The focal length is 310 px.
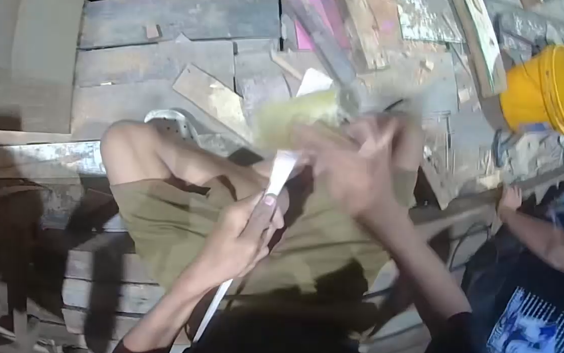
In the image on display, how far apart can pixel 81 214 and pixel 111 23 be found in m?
0.48

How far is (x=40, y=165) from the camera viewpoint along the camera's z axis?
590 millimetres

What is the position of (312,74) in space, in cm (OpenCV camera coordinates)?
(3.8, -11.4, 34.2)

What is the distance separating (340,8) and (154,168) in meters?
0.57

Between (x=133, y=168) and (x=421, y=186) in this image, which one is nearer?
(x=133, y=168)

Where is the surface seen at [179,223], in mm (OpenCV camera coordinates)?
(-155, 76, 459)

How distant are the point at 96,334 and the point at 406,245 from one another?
0.68 m

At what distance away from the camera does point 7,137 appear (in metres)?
0.54

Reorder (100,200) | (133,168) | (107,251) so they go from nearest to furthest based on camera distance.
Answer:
1. (133,168)
2. (107,251)
3. (100,200)

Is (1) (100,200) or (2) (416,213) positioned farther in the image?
(2) (416,213)

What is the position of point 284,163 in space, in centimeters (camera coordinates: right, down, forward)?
(0.3, -1.4, 34.6)

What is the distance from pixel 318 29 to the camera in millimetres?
685

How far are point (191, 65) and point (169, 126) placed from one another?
0.16 metres

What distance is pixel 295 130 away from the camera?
33.7cm

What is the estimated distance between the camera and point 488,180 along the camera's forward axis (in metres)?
0.86

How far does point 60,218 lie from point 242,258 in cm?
58.4

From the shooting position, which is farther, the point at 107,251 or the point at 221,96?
the point at 221,96

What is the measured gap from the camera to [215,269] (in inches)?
12.19

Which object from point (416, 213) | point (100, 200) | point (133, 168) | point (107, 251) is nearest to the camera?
point (133, 168)

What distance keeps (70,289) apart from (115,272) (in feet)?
0.45

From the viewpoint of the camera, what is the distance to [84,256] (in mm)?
540

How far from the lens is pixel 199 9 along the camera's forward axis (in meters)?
0.64

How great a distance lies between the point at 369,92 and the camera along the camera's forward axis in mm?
737
